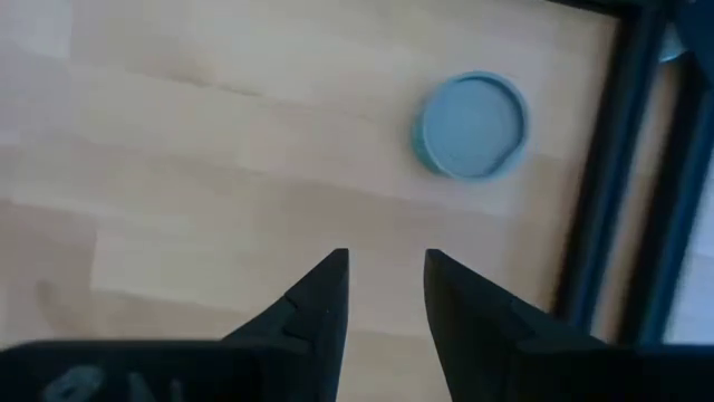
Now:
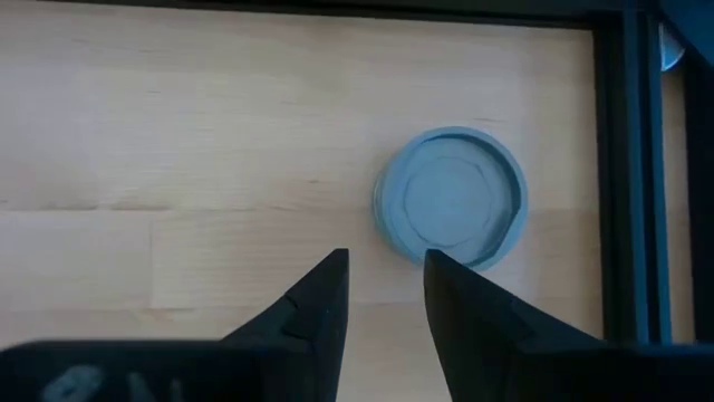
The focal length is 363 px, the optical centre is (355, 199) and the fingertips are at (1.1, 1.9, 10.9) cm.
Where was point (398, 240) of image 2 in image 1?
[426, 151]
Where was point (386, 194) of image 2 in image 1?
[425, 118]
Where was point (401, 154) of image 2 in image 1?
[441, 88]
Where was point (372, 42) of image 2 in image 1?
out of view
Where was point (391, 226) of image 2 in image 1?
[422, 140]
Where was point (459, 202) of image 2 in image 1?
[477, 130]
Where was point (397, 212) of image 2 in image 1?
[430, 128]
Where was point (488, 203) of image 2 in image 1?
[499, 135]
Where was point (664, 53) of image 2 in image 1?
[664, 47]
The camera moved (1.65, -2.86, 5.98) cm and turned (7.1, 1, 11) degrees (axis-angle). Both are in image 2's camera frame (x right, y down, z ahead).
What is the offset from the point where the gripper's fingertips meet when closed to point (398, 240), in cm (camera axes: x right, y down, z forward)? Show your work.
Same point in image 1: (426, 151)
Lens distortion: small
Without the rotation = (426, 151) rotated by (-7.1, -1, -11) degrees = (413, 184)
Parallax in y = 184 − 240 = -56 px
Pixels from centre = 184 − 199 = -15 px
Depth = (focal length × move down − pixels from centre × move ahead) / parallax = (363 × (-2.86) − (-15) × 5.98) / (-56) = (-1038.18 − (-89.7)) / (-56) = -948.48 / (-56) = 16.9 cm
Right of the camera = (x − centre x) × depth / focal length = (398 − 355) × 16.9 / 363 = 2.0 cm
Down from the camera = (y − centre y) × depth / focal length = (240 − 199) × 16.9 / 363 = 1.9 cm
Offset = (right, down, depth) − fingertips = (2.0, 1.9, 16.9) − (1.1, 1.9, 10.9) = (0.9, 0.0, 6.0) cm
Would the fingertips close on that exact spot? no
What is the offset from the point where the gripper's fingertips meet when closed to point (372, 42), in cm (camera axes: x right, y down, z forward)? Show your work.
Same point in image 1: out of view, so can't triangulate
Depth by eye ≈ 19.0 cm
Right of the camera = (x − centre x) × depth / focal length = (372 − 355) × 19.0 / 363 = 0.9 cm
Down from the camera = (y − centre y) × depth / focal length = (42 − 199) × 19.0 / 363 = -8.2 cm
Offset = (right, down, depth) − fingertips = (0.9, -8.2, 19.0) − (1.1, 1.9, 10.9) = (-0.2, -10.1, 8.1) cm
Would the fingertips close on that exact spot? no
